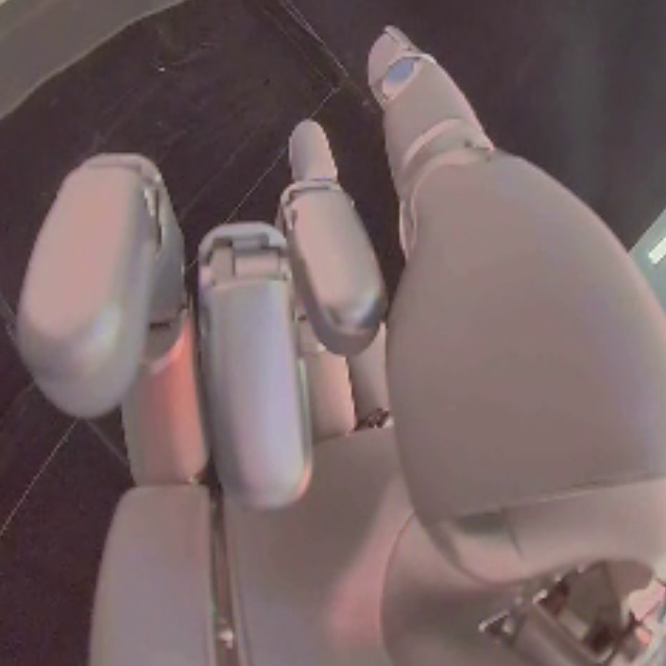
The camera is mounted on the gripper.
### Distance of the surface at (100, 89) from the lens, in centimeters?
Around 66.6 cm.

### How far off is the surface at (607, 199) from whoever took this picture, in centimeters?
Around 92.7 cm.

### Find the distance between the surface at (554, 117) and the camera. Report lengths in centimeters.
Around 83.5 cm.

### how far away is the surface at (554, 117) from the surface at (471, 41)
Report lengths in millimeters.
Around 294 mm.

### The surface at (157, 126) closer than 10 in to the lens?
No.

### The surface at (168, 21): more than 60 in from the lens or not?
No.

